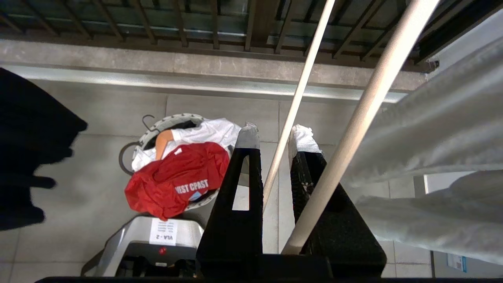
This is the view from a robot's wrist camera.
Query: Does the red garment seen at [187, 174] have a width above 0.4 m?
Result: no
Query: with the red garment seen at [187, 174] as reference, is the round white laundry basket seen at [175, 119] up or down in the image
Result: up
Query: Which way, up or down in the image, would the white cloth seen at [217, 131] have to slide to end up at the red garment seen at [187, 174]?
Result: down
